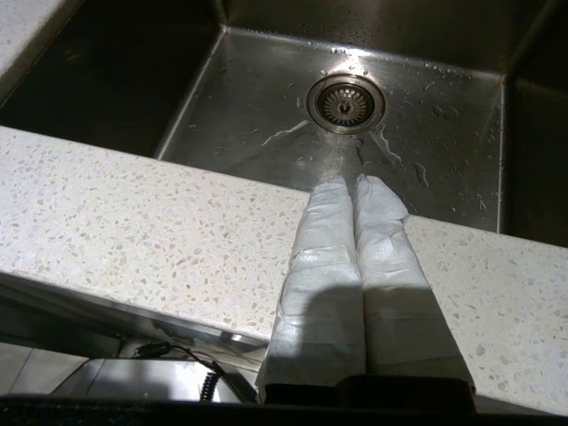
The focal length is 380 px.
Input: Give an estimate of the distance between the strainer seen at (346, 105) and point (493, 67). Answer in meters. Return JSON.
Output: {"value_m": 0.248}
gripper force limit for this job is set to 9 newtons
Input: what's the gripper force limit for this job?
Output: 9 newtons
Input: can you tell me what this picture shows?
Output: two white wrapped gripper fingers reach over a speckled pale countertop toward a metal sink with a round drain.
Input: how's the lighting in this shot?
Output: it's uneven, with a bright countertop and dark shadows around the edges.
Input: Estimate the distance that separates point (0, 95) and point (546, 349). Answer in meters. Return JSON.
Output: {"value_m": 0.439}
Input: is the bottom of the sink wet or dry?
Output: wet, with water drops
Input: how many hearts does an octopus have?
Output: three
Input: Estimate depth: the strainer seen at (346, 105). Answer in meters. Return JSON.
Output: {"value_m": 0.603}
